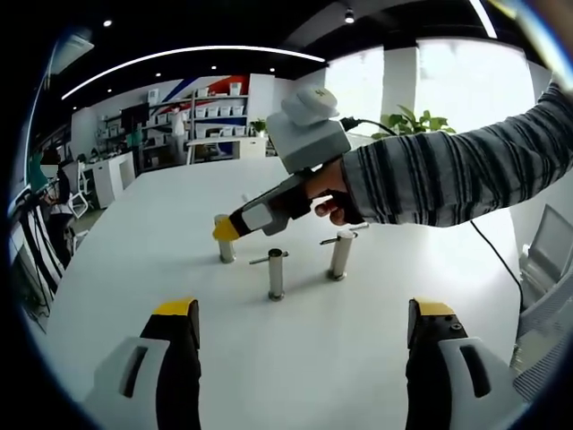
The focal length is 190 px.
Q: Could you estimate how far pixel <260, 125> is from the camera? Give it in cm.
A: About 301.5 centimeters
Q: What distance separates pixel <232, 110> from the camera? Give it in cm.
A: About 429.9 centimeters
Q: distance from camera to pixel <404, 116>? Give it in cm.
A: About 64.1 centimeters
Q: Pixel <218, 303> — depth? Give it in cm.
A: About 18.2 centimeters
